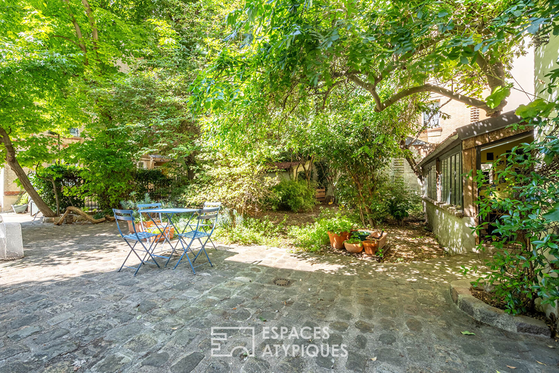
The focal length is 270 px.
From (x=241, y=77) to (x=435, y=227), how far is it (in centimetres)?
726

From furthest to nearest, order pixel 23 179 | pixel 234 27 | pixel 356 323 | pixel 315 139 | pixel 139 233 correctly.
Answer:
pixel 23 179
pixel 315 139
pixel 139 233
pixel 234 27
pixel 356 323

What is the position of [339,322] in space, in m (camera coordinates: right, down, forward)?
(0.65, 1.47, 2.87)

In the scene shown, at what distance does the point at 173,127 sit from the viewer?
10.2 m

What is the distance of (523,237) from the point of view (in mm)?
2918

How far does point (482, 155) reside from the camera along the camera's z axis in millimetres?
7445

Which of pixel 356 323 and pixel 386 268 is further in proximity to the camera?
pixel 386 268

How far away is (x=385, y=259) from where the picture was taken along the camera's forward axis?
18.0 ft

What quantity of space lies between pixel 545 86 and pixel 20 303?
6583 mm

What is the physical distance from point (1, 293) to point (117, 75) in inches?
386

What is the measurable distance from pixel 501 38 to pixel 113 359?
13.4 feet

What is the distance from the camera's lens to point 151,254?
4.71 meters

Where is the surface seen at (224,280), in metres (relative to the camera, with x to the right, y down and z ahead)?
(-0.85, 1.47, 4.15)

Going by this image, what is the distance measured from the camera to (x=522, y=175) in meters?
2.50

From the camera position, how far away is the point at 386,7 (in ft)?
11.6

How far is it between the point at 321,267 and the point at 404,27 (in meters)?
3.84

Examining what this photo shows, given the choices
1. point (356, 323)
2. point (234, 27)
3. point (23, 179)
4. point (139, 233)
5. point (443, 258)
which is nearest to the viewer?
point (356, 323)

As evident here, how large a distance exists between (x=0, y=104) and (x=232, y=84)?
777 centimetres

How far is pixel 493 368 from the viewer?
84.5 inches

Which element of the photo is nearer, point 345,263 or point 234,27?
point 234,27

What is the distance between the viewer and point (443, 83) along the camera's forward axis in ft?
17.9

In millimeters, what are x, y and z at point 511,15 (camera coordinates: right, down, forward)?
(2111, -1550, 2416)

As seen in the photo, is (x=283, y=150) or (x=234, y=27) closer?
(x=234, y=27)
